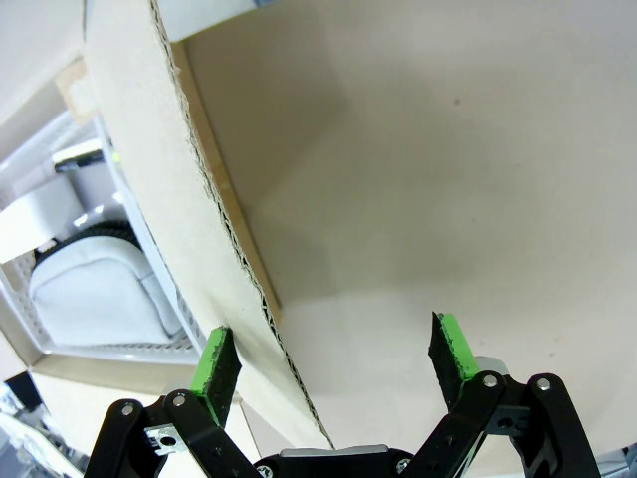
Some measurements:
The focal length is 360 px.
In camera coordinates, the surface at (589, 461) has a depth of 6.2 centimeters.
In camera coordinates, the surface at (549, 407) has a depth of 8.3 centimeters.
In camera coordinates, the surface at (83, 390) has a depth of 31.2 centimeters.
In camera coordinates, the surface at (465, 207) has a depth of 25.2 centimeters.
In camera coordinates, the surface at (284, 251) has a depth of 30.4 centimeters.
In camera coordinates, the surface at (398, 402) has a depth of 36.6 centimeters.
